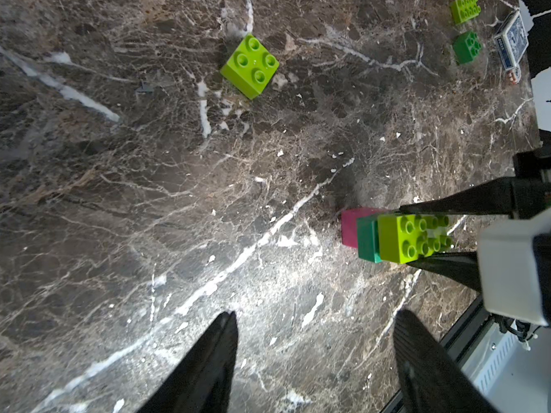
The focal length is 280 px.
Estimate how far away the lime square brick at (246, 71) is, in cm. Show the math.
Real size ≈ 3.5 cm
Opposite edges: (235, 86), (266, 49)
Size in pixels = √((266 − 235)² + (86 − 49)²) = 48 px
Distance from the camera = focal length × real size / size in pixels = 280 × 3.5 / 48 = 20.4 cm
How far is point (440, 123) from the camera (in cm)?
38.4
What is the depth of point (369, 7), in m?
0.31
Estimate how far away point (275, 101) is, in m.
0.24
